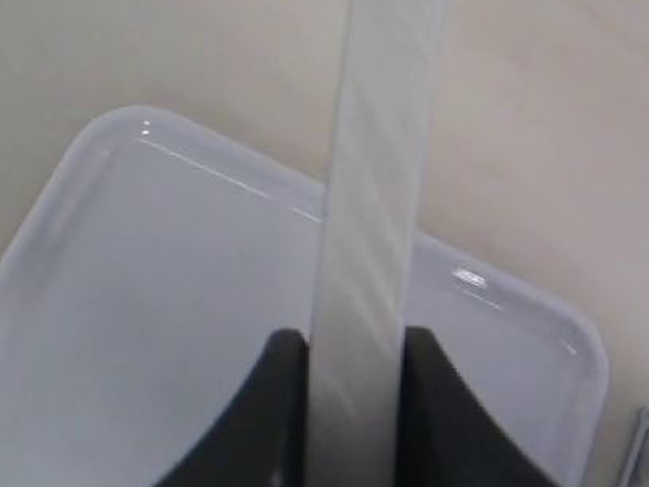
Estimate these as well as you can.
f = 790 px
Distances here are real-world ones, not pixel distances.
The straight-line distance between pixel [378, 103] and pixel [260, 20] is 29 cm.
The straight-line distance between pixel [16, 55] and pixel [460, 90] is 21 cm.
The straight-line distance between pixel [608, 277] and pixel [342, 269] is 32 cm.
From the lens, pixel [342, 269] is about 10 cm away.
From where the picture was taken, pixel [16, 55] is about 34 cm away.
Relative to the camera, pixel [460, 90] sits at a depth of 39 cm.
